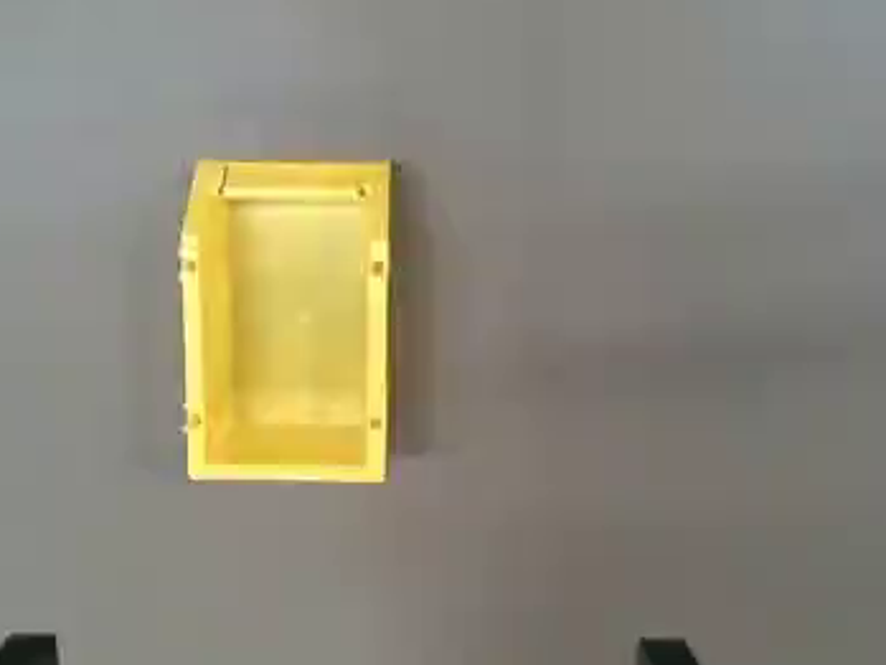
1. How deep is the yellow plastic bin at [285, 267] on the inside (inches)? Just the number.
3
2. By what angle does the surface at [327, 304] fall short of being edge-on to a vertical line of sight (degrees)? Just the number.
87
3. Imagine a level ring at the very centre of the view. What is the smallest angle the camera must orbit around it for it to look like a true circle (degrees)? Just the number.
11
